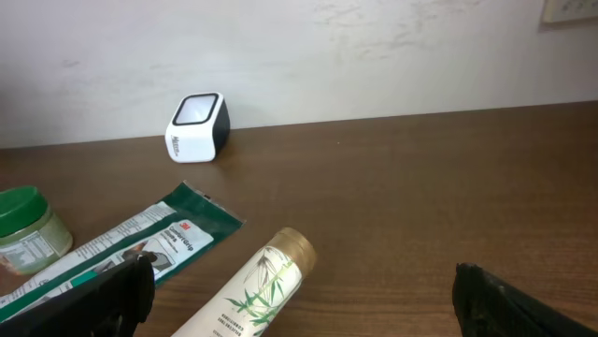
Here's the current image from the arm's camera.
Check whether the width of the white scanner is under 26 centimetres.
yes
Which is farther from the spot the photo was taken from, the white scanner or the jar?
The white scanner sits farther back.
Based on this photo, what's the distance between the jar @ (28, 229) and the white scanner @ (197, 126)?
~26.3 centimetres
